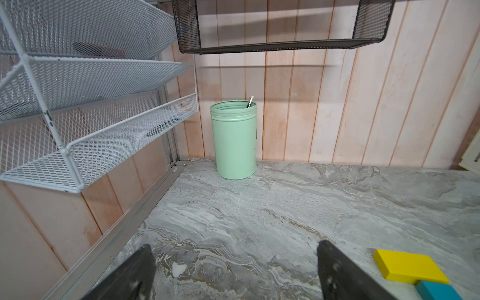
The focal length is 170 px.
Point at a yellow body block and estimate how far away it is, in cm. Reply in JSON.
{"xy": [407, 268], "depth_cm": 20.7}
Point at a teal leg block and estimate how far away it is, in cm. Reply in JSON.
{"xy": [432, 291], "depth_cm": 18.6}
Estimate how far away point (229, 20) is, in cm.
40.3
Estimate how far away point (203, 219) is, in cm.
31.1
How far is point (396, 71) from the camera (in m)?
0.390
